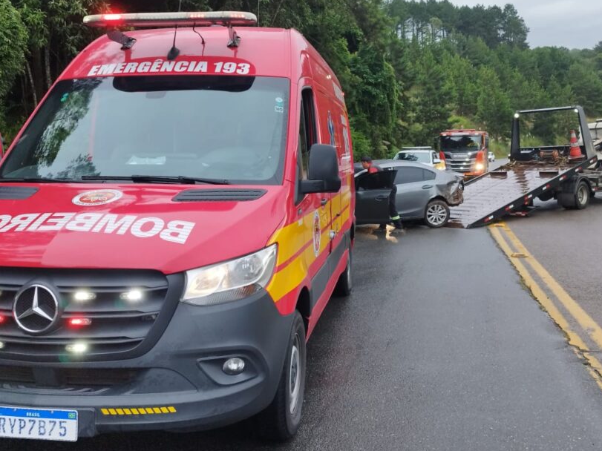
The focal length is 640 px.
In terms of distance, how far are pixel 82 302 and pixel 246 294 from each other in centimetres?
74

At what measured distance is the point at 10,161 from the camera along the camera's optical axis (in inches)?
166

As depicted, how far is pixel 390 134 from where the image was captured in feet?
135

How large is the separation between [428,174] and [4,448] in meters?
11.5

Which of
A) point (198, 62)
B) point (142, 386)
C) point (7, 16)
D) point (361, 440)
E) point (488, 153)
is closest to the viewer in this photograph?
point (142, 386)

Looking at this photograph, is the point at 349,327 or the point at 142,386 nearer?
the point at 142,386

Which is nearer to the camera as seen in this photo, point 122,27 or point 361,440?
point 361,440

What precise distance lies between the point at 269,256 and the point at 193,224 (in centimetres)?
41

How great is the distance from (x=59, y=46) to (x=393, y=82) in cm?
2355

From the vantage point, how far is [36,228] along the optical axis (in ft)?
10.4

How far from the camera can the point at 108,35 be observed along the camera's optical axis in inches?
184

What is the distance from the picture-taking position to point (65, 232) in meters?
3.09

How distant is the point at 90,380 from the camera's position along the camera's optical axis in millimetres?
2957

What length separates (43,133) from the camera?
4326 mm

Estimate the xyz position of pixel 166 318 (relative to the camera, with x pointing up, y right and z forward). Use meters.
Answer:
(-0.41, -0.60, 2.93)

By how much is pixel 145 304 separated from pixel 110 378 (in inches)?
14.4

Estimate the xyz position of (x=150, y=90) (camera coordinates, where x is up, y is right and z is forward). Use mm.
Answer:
(937, -1040, 4408)

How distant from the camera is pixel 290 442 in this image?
3.67 m

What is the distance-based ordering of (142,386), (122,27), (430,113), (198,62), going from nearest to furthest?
1. (142,386)
2. (198,62)
3. (122,27)
4. (430,113)

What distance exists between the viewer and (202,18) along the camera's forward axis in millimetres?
5043

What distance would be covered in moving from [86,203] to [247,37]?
76.5 inches

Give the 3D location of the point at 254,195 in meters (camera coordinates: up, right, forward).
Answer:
(0.17, -0.26, 3.54)
